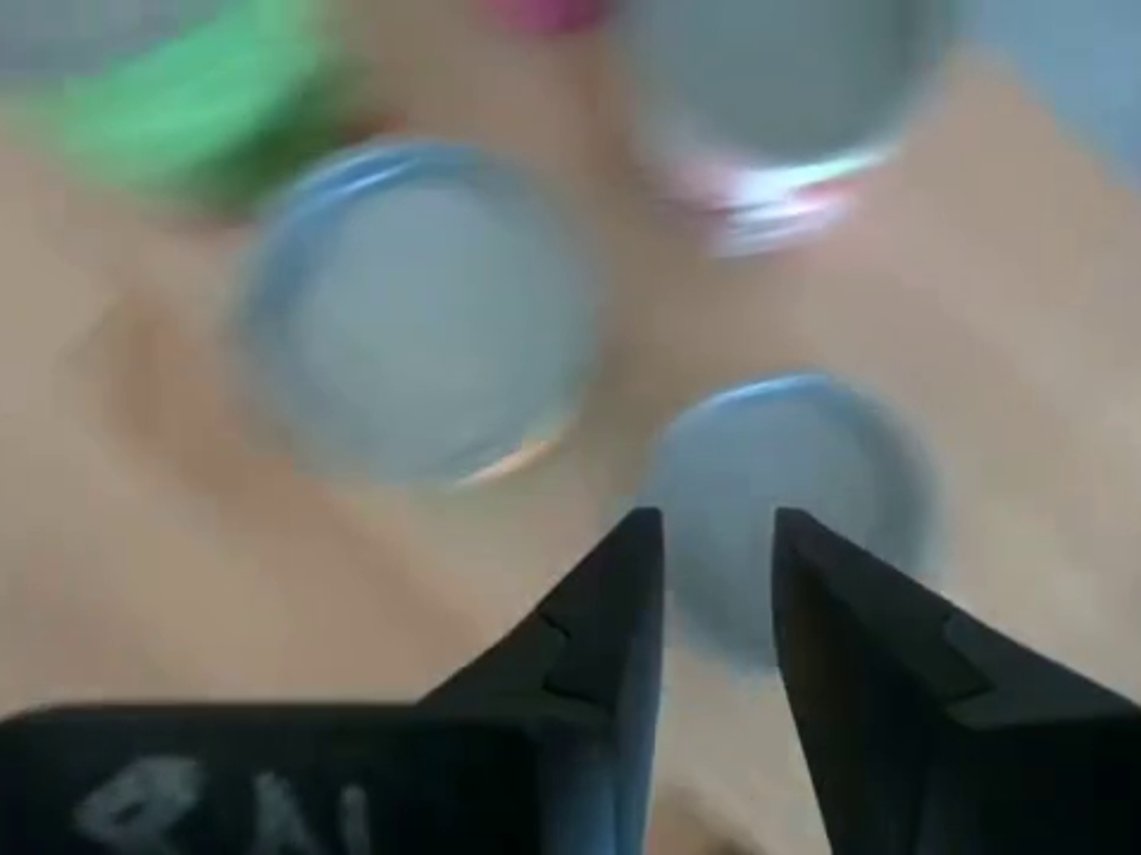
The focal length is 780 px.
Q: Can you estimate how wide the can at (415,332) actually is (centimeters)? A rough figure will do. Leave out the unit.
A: 6
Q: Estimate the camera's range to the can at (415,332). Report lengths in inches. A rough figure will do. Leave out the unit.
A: 6
